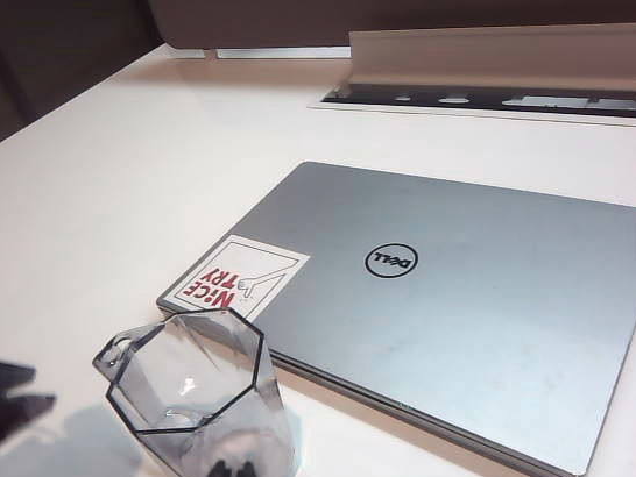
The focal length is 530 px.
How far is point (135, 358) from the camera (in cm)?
28.7
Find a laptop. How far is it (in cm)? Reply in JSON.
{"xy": [453, 303], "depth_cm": 36.0}
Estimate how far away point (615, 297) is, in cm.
33.2
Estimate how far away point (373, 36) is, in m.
0.701
